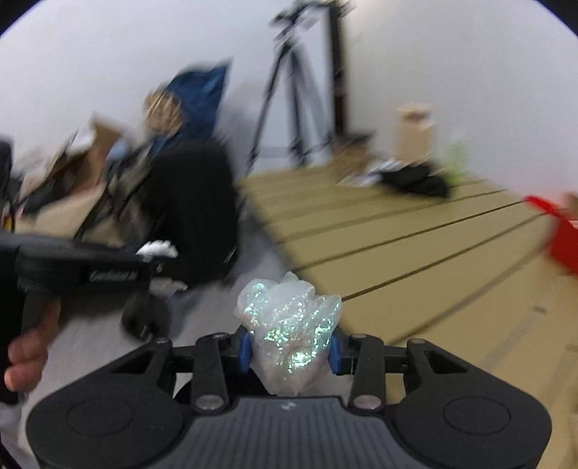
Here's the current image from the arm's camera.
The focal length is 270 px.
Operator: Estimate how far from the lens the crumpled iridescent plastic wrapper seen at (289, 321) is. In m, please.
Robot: 0.121 m
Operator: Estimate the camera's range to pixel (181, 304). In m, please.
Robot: 0.936 m
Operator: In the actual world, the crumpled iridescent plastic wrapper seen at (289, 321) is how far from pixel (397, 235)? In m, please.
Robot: 0.234 m
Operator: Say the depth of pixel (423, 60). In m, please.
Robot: 1.447 m
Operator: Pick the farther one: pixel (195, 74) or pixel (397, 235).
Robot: pixel (195, 74)
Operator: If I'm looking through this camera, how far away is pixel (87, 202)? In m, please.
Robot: 0.536 m
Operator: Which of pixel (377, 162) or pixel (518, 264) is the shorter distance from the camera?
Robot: pixel (518, 264)
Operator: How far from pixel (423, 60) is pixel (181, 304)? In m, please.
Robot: 2.280 m
